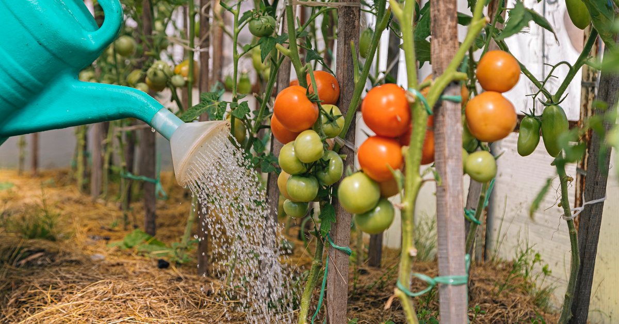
(1) What is the depth value of the tomato cluster located at [307, 142]? Use inches. Leave out the unit.
Solution: 24.8
(2) The green unripe tomato located at [553, 128] is it farther from camera than the ripe red tomato located at [386, 110]? True or false?
Solution: true
(3) Say the depth of the green plant tie located at [436, 280]. Use inches. Leave out the unit.
Solution: 22.0
(4) Find the real distance, not the image one, between the ripe red tomato located at [386, 110] and the green unripe tomato located at [553, 128]. Use inches. Leave out the unit.
Solution: 11.1
(5) Estimate the distance from the camera to the spot at pixel [497, 118]. Use inches. Leave out the unit.
Solution: 21.3
